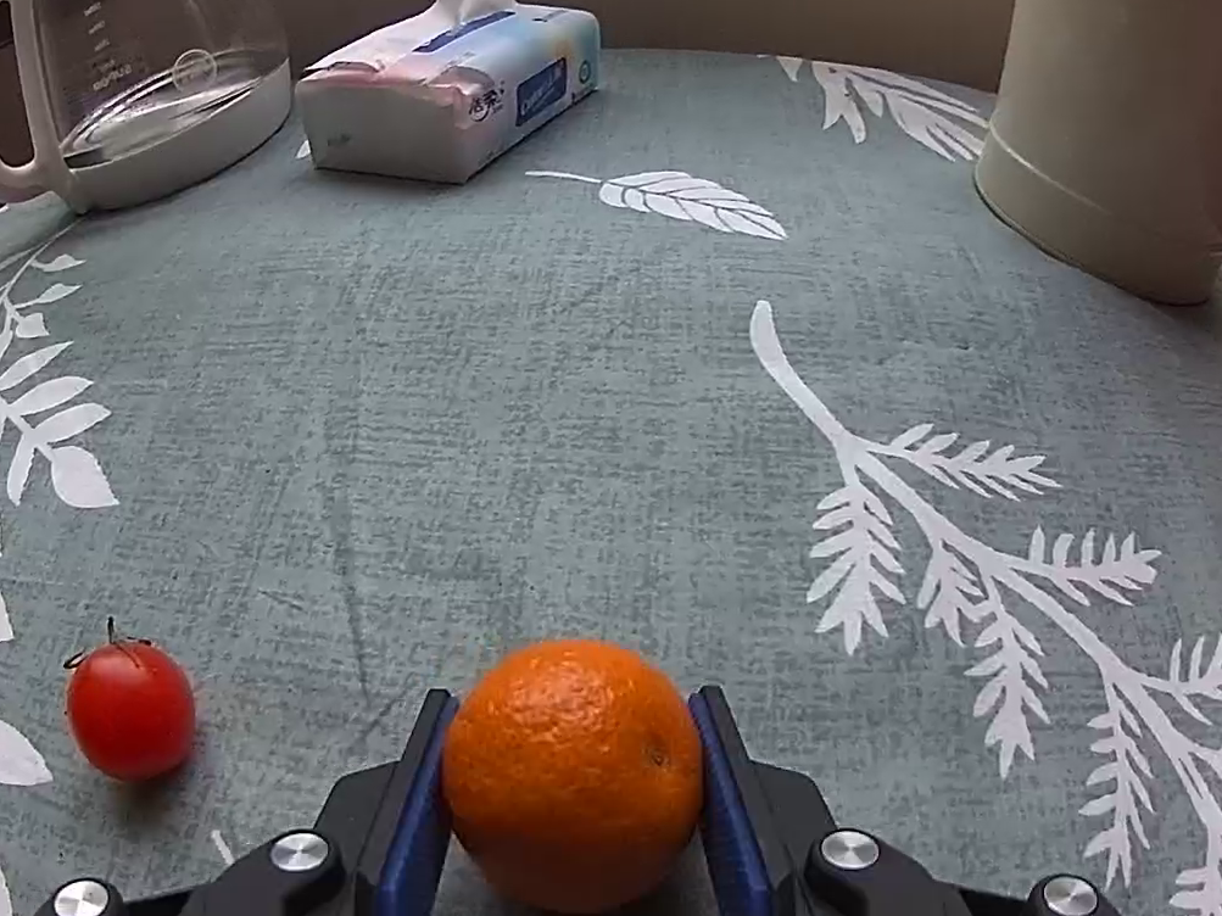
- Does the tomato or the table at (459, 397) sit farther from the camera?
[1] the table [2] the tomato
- [1]
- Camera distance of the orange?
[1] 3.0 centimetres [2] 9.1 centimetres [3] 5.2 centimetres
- [2]
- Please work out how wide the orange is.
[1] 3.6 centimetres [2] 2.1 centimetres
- [1]
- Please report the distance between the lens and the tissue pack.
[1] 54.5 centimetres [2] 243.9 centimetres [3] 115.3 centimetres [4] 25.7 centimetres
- [4]
